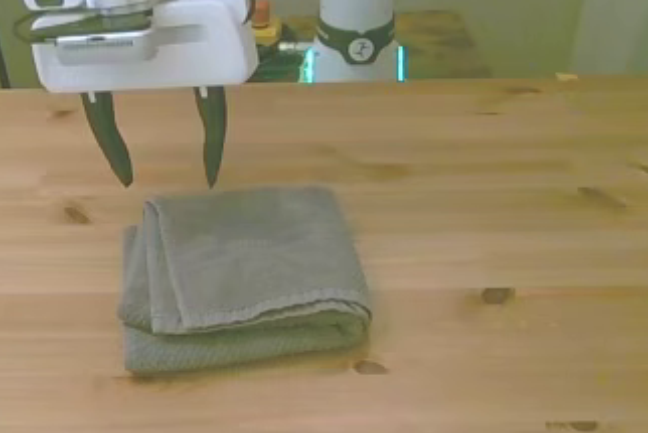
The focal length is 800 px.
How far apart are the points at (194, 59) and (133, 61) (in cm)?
5.6
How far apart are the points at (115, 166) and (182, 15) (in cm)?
17.1
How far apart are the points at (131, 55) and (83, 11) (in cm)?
5.4
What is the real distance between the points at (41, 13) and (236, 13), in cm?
17.1
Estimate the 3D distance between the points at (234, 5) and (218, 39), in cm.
3.1
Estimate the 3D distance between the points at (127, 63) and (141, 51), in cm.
1.8
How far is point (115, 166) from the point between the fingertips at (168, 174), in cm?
4.9
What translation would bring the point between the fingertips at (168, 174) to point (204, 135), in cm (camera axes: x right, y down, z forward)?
3.6, -3.5, -4.3
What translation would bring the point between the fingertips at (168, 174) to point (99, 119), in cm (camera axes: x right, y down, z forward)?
-6.1, -5.0, -1.6
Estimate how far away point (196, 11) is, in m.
0.64
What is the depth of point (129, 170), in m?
0.76
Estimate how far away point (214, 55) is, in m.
0.65
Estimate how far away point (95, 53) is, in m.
0.69
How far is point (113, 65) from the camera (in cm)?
68.8
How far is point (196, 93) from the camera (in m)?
0.68
